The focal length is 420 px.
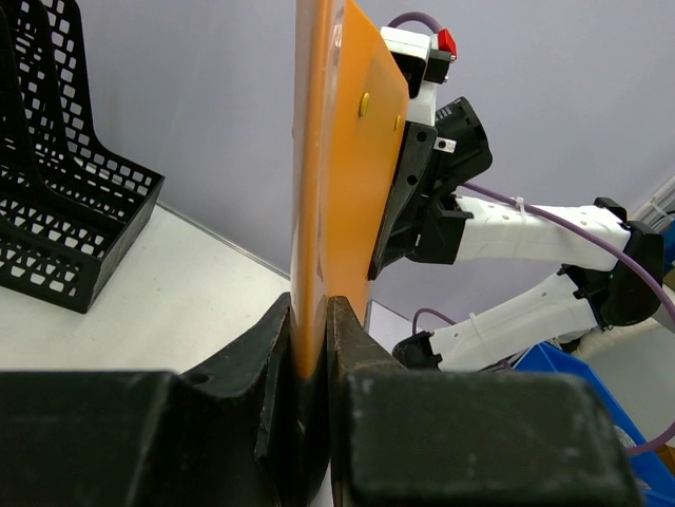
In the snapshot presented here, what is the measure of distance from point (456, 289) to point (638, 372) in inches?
45.07

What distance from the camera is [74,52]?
567 millimetres

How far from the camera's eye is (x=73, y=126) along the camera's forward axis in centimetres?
62.4

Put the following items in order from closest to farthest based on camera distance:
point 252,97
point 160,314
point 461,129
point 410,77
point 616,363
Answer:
point 410,77
point 461,129
point 160,314
point 252,97
point 616,363

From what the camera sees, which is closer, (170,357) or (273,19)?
(170,357)

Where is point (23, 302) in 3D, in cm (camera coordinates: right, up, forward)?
(-35.4, -5.2, 47.4)

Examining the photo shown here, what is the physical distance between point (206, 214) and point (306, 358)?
2.539 feet

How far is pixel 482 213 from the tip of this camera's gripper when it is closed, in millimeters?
326

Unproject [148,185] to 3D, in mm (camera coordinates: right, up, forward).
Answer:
(-299, 119, 681)

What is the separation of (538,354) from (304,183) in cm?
99.4

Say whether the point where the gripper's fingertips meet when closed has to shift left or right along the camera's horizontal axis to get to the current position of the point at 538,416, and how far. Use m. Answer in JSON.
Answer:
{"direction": "right", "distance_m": 0.021}

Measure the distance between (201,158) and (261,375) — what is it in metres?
0.76

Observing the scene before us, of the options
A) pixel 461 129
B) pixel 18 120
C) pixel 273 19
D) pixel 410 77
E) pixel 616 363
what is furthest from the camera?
pixel 616 363

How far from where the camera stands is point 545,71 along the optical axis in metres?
0.64

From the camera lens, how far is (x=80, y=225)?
23.87 inches

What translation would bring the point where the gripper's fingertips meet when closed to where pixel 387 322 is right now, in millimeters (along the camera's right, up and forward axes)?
(123, -115, 694)

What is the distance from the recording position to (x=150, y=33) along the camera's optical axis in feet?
2.27

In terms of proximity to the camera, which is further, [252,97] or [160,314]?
[252,97]

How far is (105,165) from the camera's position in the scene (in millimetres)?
658

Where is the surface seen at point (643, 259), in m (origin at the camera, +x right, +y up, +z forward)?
(0.330, -0.002, 0.430)

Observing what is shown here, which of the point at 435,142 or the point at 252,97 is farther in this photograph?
the point at 252,97

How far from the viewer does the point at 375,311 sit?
2.811 feet

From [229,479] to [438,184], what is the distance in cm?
36.7

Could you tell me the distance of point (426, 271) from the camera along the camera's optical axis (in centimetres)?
83.9

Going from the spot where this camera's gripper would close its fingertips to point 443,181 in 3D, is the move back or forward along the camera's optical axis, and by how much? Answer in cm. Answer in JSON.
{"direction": "forward", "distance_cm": 24.3}

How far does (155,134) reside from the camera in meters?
0.77

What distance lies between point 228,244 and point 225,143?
7.36 inches
